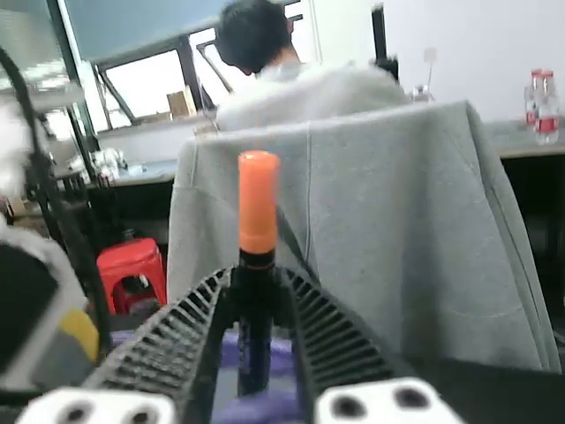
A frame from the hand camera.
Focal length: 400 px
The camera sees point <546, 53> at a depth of 1.589 metres.
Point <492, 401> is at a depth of 0.312 metres.
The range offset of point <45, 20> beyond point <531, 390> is 2.225 metres.
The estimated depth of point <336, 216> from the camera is 0.474 metres.
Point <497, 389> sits 0.321 metres from the camera.
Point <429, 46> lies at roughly 1.778 metres from the camera.
